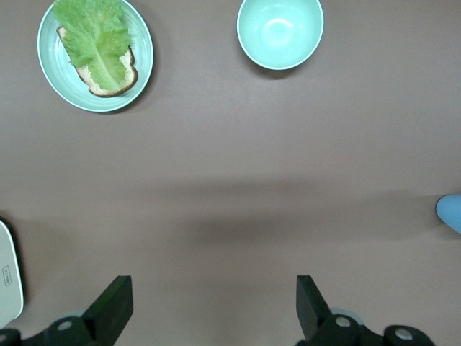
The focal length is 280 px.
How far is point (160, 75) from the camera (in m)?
0.50
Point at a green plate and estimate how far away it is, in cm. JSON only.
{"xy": [61, 75], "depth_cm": 49.3}
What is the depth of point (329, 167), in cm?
52.5
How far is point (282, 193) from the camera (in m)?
0.54
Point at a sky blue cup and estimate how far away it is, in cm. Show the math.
Pixel: (449, 205)
Opposite edges: (448, 194), (448, 225)
Size in pixels = 225 - 194 = 31 px
Real size: about 5.6 cm
Depth = focal length * real size / size in pixels = 280 * 5.6 / 31 = 50.6 cm
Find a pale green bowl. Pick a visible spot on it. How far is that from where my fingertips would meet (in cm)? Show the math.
Where the fingertips would meet: pixel (215, 281), depth: about 16.4 cm
Pale green bowl: pixel (279, 32), depth: about 47.4 cm
Ahead = object depth - fingertip depth = 47.4 - 16.4 = 31.0 cm
Right of the fingertips: about 8.9 cm
Down from the fingertips: about -30.8 cm
Straight-line distance = sqrt(ahead^2 + right^2 + down^2) = sqrt(31.0^2 + 8.9^2 + (-30.8)^2) = 44.6 cm
